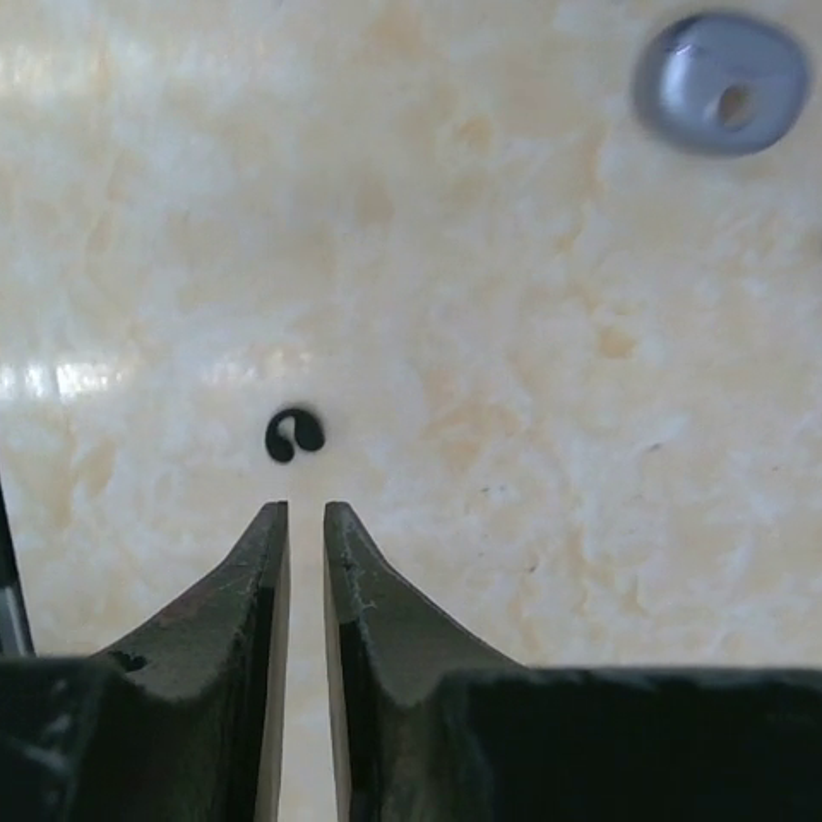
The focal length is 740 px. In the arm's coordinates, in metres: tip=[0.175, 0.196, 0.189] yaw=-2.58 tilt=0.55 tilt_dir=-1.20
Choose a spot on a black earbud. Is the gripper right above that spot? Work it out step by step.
Black earbud: pixel (309, 435)
Where the gripper would land: (266, 328)
Offset right in the image ≈ 0.017 m
Offset up in the image ≈ -0.048 m
Image right, in the arm's axes = (cos(yaw), sin(yaw)) = (cos(-2.58), sin(-2.58)) = (-0.846, -0.533)
Image up, in the arm's axes = (-sin(yaw), cos(yaw)) = (0.533, -0.846)
Move = offset right · image right + offset up · image up = 0.017 · (-0.846, -0.533) + (-0.048) · (0.533, -0.846) = (-0.040, 0.032) m
Target = tip + move = (0.175, 0.196) + (-0.040, 0.032) = (0.135, 0.228) m
Distance to move = √((-0.040)² + 0.032²) = 0.051 m
Lined up (within 0.02 m)? 0.051 ≥ 0.02, so no
